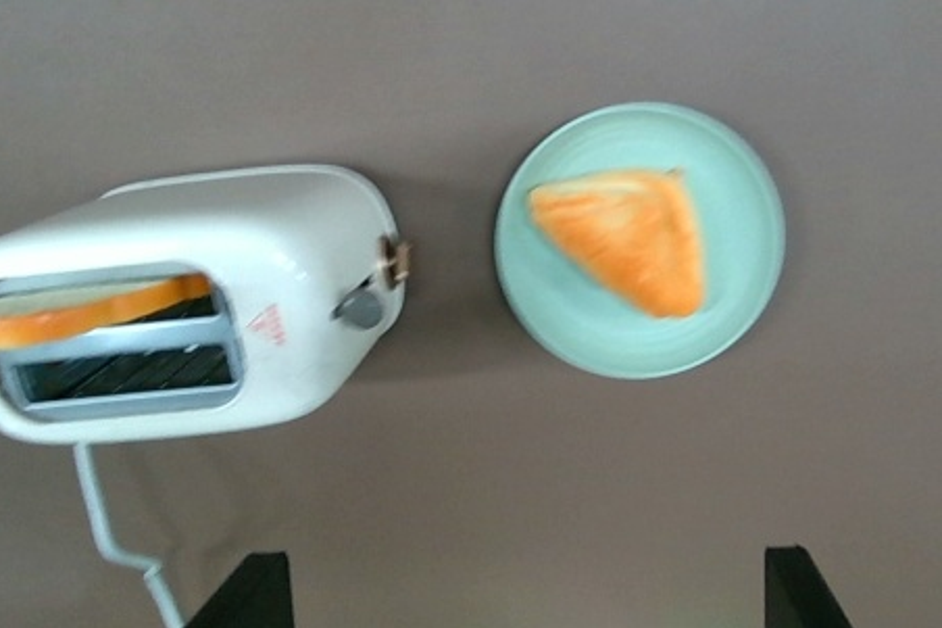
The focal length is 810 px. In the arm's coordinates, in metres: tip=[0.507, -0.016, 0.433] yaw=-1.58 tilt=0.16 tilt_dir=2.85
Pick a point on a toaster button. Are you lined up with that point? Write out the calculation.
Toaster button: pixel (359, 307)
Going straight down, the gripper lands at: (601, 172)
Offset right in the picture ≈ -0.134 m
Offset up in the picture ≈ -0.053 m
Picture right, in the arm's axes = (cos(yaw), sin(yaw)) = (cos(-1.58), sin(-1.58)) = (-0.009, -1.000)
Picture up, in the arm's axes = (-sin(yaw), cos(yaw)) = (1.000, -0.009)
Move = offset right × picture right + offset up × picture up = -0.134 × (-0.009, -1.000) + (-0.053) × (1.000, -0.009) = (-0.052, 0.134) m
Goal = tip + move = (0.507, -0.016) + (-0.052, 0.134) = (0.455, 0.118) m
Distance to move = √((-0.052)² + 0.134²) = 0.144 m
Lined up (within 0.02 m)? 0.144 ≥ 0.02, so no
